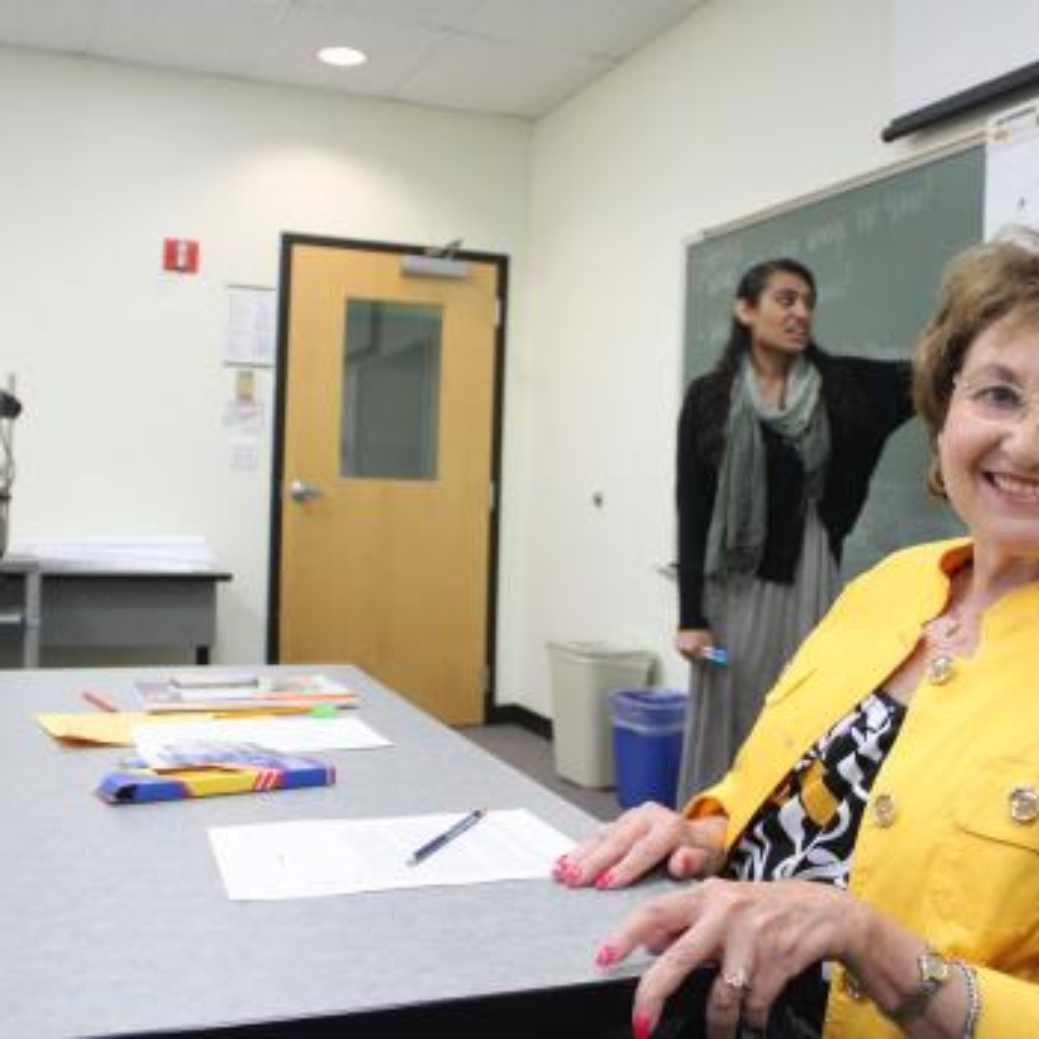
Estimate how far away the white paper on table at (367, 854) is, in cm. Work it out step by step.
Edge pixels: (216, 865), (573, 842)
Real size ≈ 32.5 cm
Size in the image = √((573 − 216)² + (865 − 842)²) = 358 px
Focal length ≈ 1260 px
Distance = focal length × real size ÷ size in the image = 1260 × 32.5 ÷ 358 = 114.4 cm
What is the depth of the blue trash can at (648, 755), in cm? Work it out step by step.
Edge pixels: (648, 688), (651, 802)
Real size ≈ 35.7 cm
Size in the image = √((651 − 648)² + (802 − 688)²) = 114 px
Distance = focal length × real size ÷ size in the image = 1260 × 35.7 ÷ 114 = 394.6 cm
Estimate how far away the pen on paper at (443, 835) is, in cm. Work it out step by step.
Edge pixels: (408, 863), (485, 809)
Real size ≈ 8.8 cm
Size in the image = √((485 − 408)² + (863 − 809)²) = 94 px
Distance = focal length × real size ÷ size in the image = 1260 × 8.8 ÷ 94 = 118.0 cm
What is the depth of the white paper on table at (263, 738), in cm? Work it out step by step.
Edge pixels: (133, 751), (380, 732)
Real size ≈ 32.6 cm
Size in the image = √((380 − 133)² + (751 − 732)²) = 248 px
Distance = focal length × real size ÷ size in the image = 1260 × 32.6 ÷ 248 = 165.6 cm
